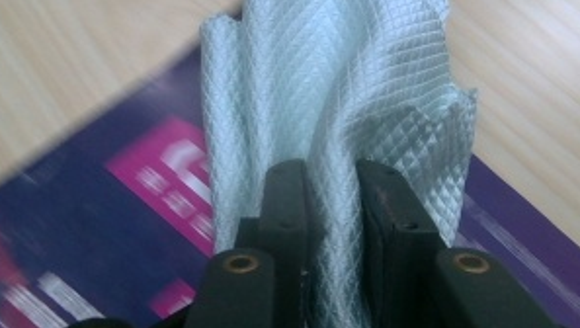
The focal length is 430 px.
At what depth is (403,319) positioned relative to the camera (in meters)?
0.074

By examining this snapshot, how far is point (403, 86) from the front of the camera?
0.099 m

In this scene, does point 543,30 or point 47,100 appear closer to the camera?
point 47,100

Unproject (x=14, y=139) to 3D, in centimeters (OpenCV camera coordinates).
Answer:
(-8.4, -0.7, 12.8)

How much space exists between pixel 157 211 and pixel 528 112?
123 mm

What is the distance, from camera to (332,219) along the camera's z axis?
0.275ft

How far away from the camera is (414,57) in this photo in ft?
0.330

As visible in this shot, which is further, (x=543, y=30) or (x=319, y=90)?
(x=543, y=30)

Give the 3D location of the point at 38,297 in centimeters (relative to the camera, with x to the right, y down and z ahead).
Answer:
(-6.1, 3.2, 10.2)

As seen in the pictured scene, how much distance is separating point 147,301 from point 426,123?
3.14 inches

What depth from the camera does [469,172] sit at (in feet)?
0.353

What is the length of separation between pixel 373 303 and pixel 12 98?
0.126 m

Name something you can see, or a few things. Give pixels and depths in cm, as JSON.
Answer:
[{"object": "pale blue waffle-weave cloth", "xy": [336, 81], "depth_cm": 9.8}]

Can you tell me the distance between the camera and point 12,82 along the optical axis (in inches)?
5.34

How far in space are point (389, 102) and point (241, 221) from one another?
44 millimetres

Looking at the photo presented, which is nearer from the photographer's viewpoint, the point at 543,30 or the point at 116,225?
the point at 116,225

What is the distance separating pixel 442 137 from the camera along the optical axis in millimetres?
99

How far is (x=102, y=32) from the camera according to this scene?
0.475 feet
